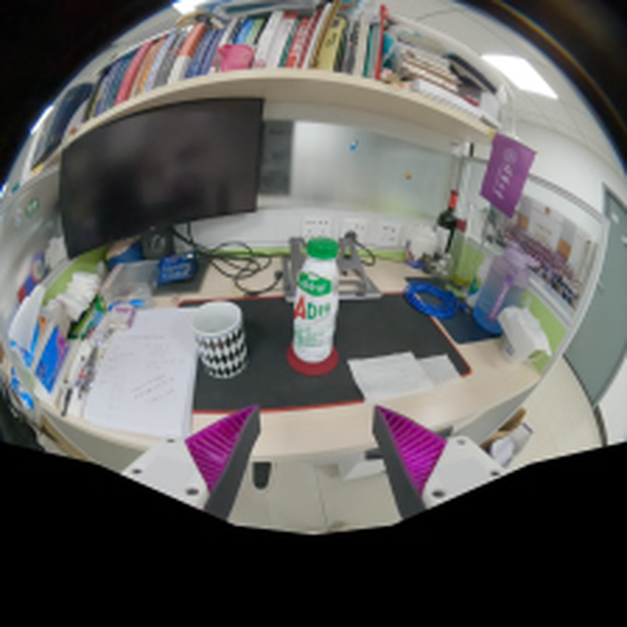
Prompt: From where this photo was taken, how far away is the upright bottle?
Response: 13.4 inches

Prompt: From where this photo was taken, how far away is the dark mat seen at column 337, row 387?
Response: 14.5 inches

Prompt: From where this photo was taken, how far away is the cluttered bench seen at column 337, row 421?
Response: 12.6 inches

Prompt: From where this photo was taken, how far away is the checkered cup?
Response: 12.8 inches

Prompt: From where this photo was taken, how far away is the dark monitor?
Response: 16.5 inches

Prompt: Does a 1 inch opening suffice to grasp the upright bottle across its width? Reply YES or NO.
Response: NO

